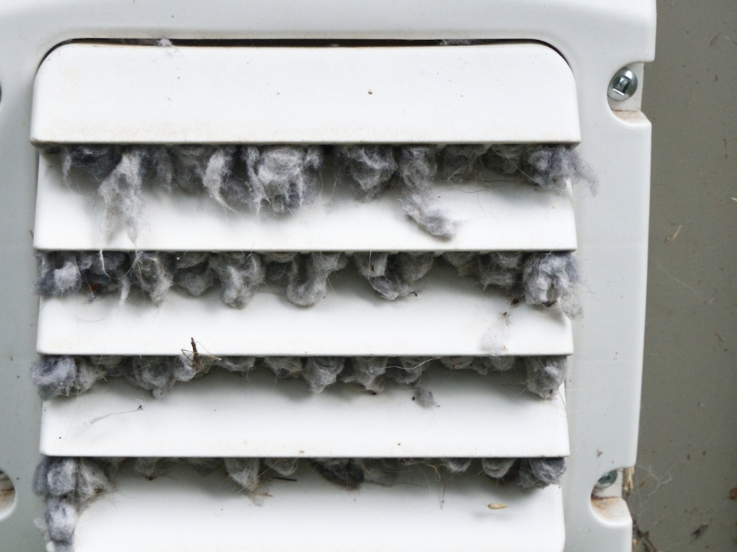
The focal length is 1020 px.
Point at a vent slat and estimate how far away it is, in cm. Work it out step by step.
Location: (303, 94)
Opposite edges: (37, 94), (572, 94)
Apparent size = 572 - 37 = 535 px
Actual size ≈ 13.7 cm
Depth = focal length · actual size / apparent size = 1020 · 13.7 / 535 = 26.1 cm
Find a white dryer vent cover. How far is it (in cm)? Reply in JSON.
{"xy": [303, 258], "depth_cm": 27.7}
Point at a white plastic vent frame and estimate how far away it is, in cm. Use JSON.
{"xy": [301, 4], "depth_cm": 27.5}
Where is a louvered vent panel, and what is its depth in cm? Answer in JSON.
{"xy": [320, 326], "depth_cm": 27.0}
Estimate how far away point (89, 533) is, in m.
0.28
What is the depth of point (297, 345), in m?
0.27
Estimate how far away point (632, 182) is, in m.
0.29
